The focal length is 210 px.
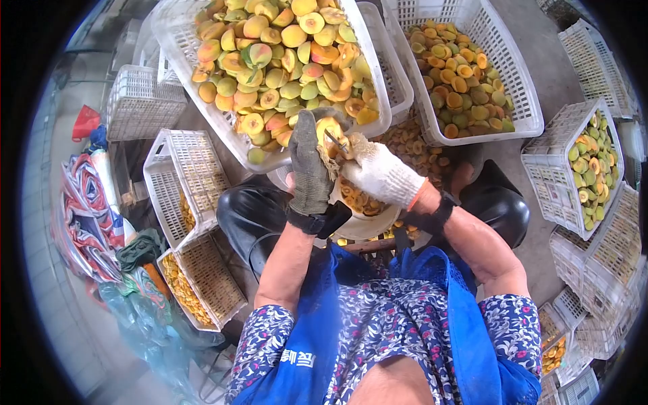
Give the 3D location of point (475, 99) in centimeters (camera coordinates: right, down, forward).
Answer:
(37.5, -30.0, 42.1)

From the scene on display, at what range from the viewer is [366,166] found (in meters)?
0.27

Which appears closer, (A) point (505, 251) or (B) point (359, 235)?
(A) point (505, 251)

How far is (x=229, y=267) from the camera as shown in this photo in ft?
3.34

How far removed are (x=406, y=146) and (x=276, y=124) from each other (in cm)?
41.1

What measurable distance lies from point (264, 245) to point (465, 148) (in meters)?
0.69

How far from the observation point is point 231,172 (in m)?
0.91

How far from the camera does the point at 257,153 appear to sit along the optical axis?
454mm

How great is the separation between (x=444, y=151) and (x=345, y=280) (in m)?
0.58

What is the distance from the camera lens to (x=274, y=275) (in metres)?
0.31

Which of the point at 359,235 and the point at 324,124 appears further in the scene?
the point at 359,235

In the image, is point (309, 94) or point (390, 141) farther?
point (390, 141)

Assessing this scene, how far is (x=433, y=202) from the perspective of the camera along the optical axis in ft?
0.82

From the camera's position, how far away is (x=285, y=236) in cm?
30.5

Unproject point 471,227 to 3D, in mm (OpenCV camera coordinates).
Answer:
(181, 25, 240)

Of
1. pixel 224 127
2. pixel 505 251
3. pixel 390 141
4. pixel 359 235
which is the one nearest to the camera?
pixel 505 251

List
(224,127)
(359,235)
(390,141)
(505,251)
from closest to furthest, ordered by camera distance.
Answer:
(505,251), (224,127), (359,235), (390,141)

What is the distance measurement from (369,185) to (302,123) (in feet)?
0.39

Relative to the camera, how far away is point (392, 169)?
0.856 ft

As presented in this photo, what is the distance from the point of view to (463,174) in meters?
0.59

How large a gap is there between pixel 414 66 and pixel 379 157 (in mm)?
309

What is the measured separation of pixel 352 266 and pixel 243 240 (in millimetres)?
226

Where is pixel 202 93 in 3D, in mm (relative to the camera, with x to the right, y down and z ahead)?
(-284, -241, 314)
